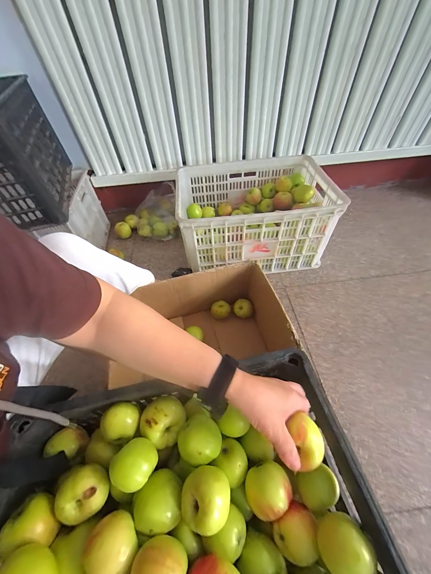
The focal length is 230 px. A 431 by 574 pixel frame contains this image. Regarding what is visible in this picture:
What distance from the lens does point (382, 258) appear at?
928 millimetres

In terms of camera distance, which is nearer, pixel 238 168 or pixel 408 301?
pixel 408 301

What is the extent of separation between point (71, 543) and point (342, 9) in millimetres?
1746

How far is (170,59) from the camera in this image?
0.873 m

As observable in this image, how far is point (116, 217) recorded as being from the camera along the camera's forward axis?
1289 mm

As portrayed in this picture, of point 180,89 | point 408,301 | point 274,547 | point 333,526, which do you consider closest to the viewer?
point 333,526

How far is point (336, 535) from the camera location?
0.274 meters

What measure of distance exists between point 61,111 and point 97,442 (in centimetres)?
121.6

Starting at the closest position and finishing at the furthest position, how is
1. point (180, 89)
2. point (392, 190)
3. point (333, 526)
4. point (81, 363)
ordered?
1. point (333, 526)
2. point (81, 363)
3. point (180, 89)
4. point (392, 190)

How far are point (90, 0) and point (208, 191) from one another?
662 mm

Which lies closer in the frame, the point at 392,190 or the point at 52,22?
the point at 52,22

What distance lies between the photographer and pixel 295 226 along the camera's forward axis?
0.745m

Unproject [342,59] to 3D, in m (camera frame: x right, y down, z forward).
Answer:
(0.667, -1.199, 1.191)

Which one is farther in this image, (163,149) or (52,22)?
(163,149)

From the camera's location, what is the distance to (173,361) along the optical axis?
282 mm

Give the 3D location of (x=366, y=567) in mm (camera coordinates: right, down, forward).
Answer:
(170, 315, 254)

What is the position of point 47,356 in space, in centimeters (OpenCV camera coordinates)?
(-29.4, 12.1, 39.5)

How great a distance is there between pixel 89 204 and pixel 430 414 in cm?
138.9

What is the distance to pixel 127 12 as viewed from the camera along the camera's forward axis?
0.746m

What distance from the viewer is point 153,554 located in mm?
255

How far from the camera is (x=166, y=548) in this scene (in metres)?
0.262

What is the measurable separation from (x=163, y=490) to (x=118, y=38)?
1.265 metres

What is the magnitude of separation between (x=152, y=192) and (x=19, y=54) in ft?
2.067
